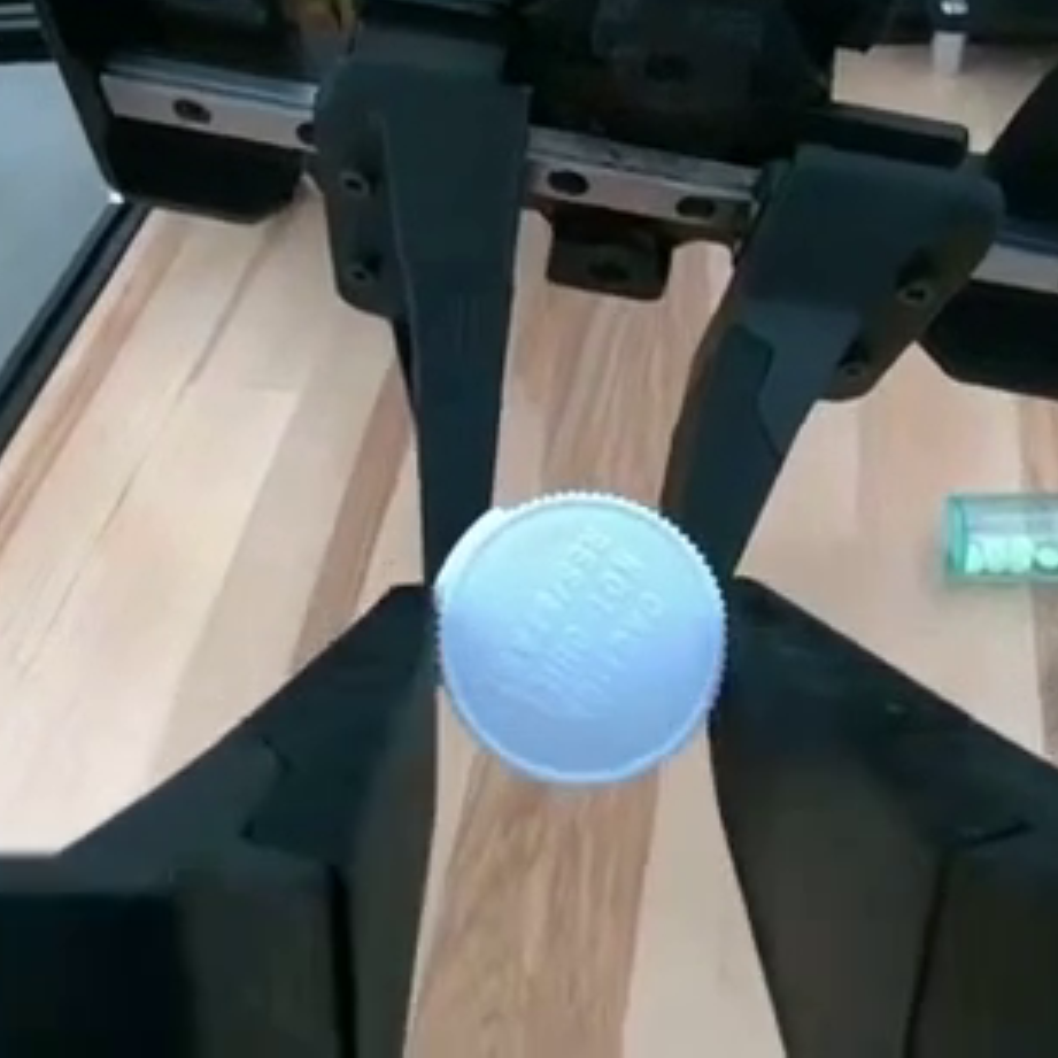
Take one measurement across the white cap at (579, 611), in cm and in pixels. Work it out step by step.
True span ≈ 2.5 cm
Endpoints: (570, 493), (594, 782)
Apparent span = √((594 − 570)² + (782 − 493)²) = 290 px
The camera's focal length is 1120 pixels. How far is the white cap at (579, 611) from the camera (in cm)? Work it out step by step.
Distance from the camera = focal length × true span / apparent span = 1120 × 2.5 / 290 = 9.7 cm
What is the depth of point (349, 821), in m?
0.07
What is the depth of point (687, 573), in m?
0.10
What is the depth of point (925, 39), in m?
0.44
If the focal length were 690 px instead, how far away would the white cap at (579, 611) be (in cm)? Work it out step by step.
Distance from the camera = focal length × true span / apparent span = 690 × 2.5 / 290 = 5.9 cm
